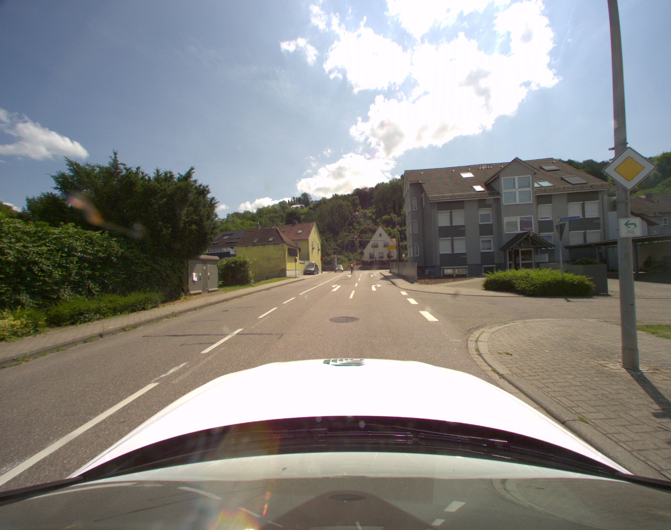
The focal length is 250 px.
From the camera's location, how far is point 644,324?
556cm

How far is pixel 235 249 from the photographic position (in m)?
42.7

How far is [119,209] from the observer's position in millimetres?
9862

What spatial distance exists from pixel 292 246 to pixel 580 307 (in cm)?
3165

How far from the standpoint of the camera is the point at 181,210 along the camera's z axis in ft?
36.8

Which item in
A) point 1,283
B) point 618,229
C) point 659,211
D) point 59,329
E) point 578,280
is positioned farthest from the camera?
point 659,211

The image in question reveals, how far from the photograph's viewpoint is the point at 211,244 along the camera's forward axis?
14.1 m

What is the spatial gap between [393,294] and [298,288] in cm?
730

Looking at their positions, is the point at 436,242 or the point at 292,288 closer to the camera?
the point at 292,288

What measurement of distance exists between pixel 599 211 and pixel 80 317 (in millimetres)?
34934

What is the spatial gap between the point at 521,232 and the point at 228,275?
25381mm

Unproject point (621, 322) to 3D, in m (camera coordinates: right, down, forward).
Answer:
(6.52, 1.35, 5.82)

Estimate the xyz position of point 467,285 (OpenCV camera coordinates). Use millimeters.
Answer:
(7825, 1295, 15370)

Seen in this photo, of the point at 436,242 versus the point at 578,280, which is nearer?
the point at 578,280

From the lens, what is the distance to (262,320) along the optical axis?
7306mm

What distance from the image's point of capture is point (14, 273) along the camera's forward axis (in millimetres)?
6254

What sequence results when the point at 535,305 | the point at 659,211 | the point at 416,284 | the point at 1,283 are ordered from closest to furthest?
the point at 1,283, the point at 535,305, the point at 416,284, the point at 659,211

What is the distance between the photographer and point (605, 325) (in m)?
5.58

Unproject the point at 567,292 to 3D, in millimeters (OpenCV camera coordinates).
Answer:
(9363, 1195, 10336)

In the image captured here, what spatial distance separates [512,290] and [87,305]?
1678cm

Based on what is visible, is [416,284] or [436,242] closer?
[416,284]

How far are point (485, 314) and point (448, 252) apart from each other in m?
17.5

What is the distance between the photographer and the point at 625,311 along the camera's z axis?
7.24 meters
